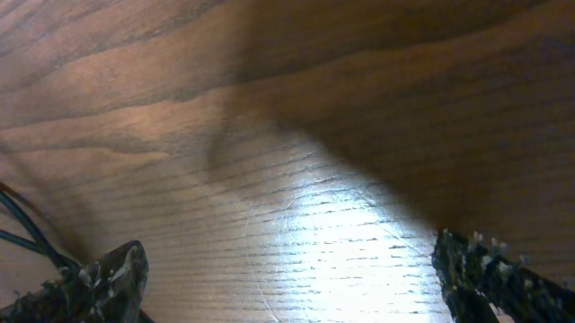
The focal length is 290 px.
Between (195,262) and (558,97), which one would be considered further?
(195,262)

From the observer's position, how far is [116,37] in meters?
0.12

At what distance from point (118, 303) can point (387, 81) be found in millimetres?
103

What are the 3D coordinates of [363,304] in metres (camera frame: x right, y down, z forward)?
(0.030, 0.055, 0.111)

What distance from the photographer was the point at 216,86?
0.357 feet

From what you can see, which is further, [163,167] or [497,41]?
[163,167]

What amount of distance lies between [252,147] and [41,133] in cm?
12.1

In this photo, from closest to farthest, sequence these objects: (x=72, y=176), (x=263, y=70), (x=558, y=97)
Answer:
(x=558, y=97) → (x=263, y=70) → (x=72, y=176)

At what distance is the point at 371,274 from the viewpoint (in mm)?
107

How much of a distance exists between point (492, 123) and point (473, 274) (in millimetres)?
42

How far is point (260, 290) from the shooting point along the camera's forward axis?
12.7 cm

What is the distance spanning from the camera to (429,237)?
9.6cm

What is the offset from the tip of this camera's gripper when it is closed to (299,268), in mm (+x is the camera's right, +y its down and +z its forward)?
(6, 9, 22)

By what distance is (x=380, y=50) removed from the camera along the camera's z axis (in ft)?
0.29

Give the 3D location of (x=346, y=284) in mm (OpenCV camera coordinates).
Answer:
(24, 48, 111)

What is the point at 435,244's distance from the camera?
95 mm

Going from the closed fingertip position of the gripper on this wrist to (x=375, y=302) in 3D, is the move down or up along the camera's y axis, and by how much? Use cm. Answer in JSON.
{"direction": "down", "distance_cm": 1.9}

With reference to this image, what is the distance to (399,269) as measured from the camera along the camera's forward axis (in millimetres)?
103

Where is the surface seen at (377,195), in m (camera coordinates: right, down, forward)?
(0.031, 0.012, 0.098)

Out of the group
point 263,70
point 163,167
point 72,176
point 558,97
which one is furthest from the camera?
point 72,176

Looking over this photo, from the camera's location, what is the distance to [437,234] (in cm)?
9.5

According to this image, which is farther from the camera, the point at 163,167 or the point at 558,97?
the point at 163,167

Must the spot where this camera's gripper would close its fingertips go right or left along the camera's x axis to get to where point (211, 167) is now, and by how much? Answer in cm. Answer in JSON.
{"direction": "left", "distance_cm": 3.0}

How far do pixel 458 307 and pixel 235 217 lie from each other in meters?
0.08

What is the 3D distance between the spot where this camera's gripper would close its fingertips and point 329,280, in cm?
2.8

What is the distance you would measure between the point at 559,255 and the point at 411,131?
0.181ft

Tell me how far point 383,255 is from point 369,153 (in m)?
0.04
